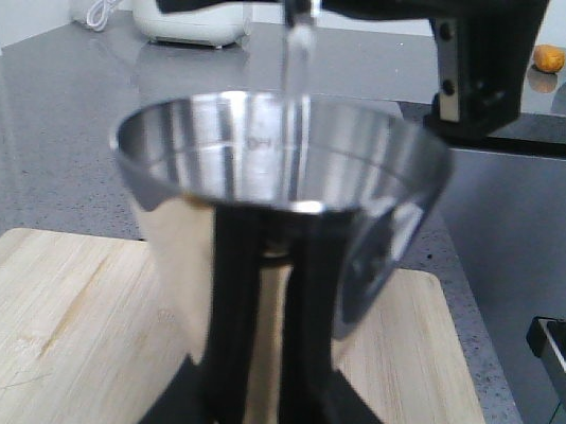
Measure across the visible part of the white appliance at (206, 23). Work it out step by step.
Actual span ≈ 20.3 cm
Opposite edges: (135, 22), (249, 25)
Span in pixels = √((249 - 135)² + (25 - 22)²) = 114 px
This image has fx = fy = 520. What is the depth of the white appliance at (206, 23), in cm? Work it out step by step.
Distance from the camera = focal length × actual span / span in pixels = 520 × 20.3 / 114 = 92.6 cm
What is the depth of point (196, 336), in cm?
8.5
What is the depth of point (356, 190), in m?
0.132
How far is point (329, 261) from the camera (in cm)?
7.0
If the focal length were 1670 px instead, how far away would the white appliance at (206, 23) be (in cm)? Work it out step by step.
Distance from the camera = focal length × actual span / span in pixels = 1670 × 20.3 / 114 = 297.4 cm
